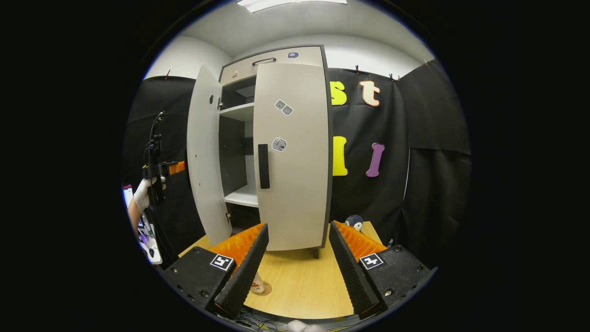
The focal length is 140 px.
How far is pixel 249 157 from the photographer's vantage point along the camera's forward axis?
77.8 centimetres

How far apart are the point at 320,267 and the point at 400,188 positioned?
90.0 cm

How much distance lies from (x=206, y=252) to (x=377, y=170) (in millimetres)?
1071

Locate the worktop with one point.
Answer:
(303, 281)

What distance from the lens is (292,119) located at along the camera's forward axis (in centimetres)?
40.3

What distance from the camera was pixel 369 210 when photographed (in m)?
0.983

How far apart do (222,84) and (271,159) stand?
0.527m

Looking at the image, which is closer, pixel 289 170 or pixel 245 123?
pixel 289 170

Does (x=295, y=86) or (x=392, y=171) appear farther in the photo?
(x=392, y=171)

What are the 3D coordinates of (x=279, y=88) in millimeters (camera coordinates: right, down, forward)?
(-54, -336, 371)

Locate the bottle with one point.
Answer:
(258, 286)

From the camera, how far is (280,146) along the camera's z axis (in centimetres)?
42.7

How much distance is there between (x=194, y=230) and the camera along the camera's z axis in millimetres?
868

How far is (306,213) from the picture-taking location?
48.8cm

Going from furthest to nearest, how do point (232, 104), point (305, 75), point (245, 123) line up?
point (245, 123) > point (232, 104) > point (305, 75)

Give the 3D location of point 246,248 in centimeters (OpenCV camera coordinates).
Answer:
(-4.1, 6.8, 9.7)

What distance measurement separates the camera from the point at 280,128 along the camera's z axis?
41.1 centimetres

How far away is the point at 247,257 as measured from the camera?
8.4 cm

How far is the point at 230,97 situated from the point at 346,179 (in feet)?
3.110
